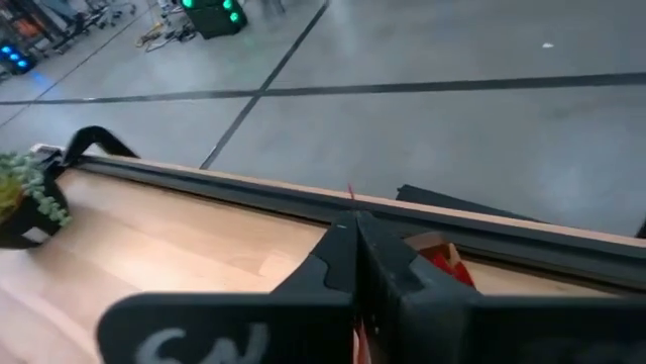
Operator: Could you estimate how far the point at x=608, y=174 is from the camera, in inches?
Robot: about 42.8 inches
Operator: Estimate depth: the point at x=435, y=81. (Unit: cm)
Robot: about 174.4 centimetres
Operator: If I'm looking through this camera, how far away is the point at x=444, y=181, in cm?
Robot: about 130.7 centimetres
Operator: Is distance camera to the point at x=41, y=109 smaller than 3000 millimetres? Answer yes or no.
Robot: no
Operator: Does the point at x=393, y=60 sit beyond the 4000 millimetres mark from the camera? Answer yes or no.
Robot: no
